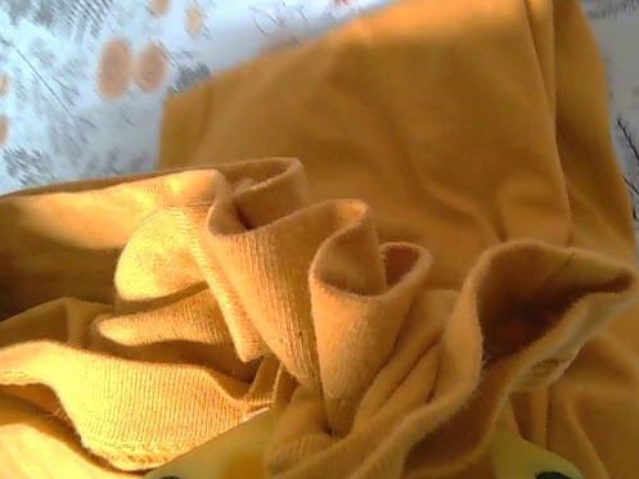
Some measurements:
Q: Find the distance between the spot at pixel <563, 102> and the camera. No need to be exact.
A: Roughly 146 millimetres.
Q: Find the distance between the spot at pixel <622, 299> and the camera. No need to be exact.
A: Roughly 77 millimetres.
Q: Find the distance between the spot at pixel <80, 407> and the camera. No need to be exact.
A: Roughly 132 millimetres.
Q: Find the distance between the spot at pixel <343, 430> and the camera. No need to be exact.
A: Roughly 78 millimetres.
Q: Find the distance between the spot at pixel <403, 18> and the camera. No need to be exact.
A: Roughly 175 millimetres.
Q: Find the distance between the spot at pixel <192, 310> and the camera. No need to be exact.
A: Roughly 128 millimetres.
